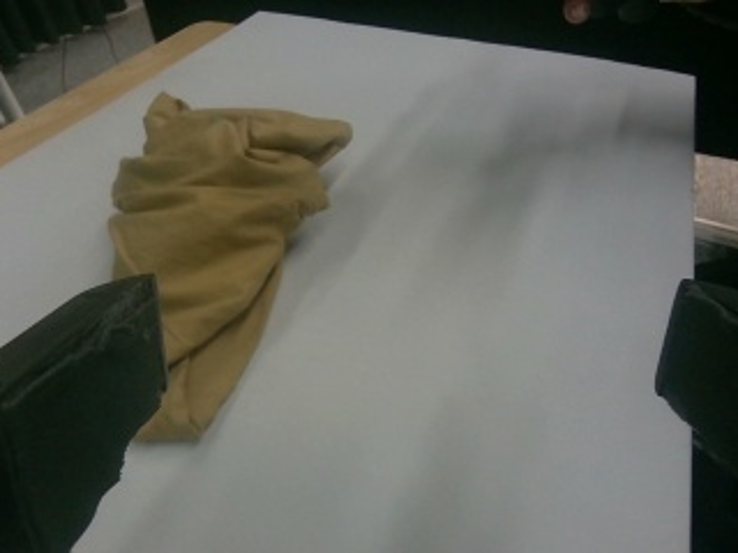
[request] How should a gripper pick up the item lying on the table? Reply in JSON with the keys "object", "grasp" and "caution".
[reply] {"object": "crumpled fabric", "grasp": "pinch a raised fold and lift slowly", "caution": "it is soft and may unfold or drag as it is lifted"}
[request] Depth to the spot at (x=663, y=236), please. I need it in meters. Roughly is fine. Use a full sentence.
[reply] The spot at (x=663, y=236) has a depth from the camera of 0.33 meters.
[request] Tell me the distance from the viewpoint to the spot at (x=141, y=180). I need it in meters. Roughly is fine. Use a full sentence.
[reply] Measured from the camera, the spot at (x=141, y=180) is 0.29 meters away.
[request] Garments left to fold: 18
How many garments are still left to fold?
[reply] 18 garments
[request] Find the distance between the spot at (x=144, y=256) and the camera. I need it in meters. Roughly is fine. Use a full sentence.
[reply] The spot at (x=144, y=256) lies at roughly 0.26 meters from the camera.
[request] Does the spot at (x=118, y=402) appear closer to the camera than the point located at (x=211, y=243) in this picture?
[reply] yep
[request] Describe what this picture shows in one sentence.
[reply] A crumpled mustard-tan piece of fabric lies on a white tabletop, with two dark gripper fingers at the left and right edges.
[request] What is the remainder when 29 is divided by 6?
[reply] 5
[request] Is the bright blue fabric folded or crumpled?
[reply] It's crumpled, but it's mustard-tan, not blue.
